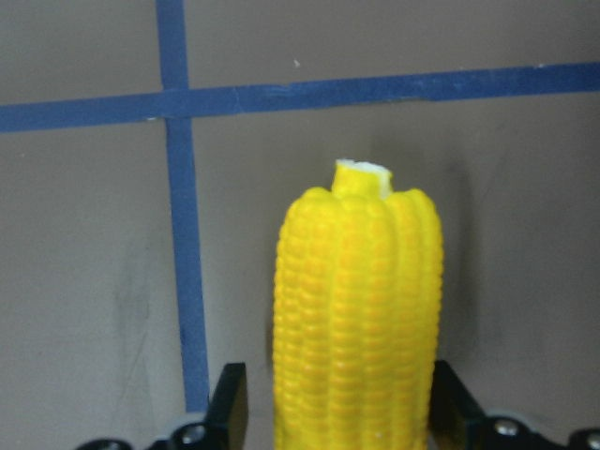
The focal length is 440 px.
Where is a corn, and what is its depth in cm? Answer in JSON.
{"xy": [356, 320], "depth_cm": 11.4}
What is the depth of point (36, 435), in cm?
17.4
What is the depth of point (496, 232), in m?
0.15
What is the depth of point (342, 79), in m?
0.15
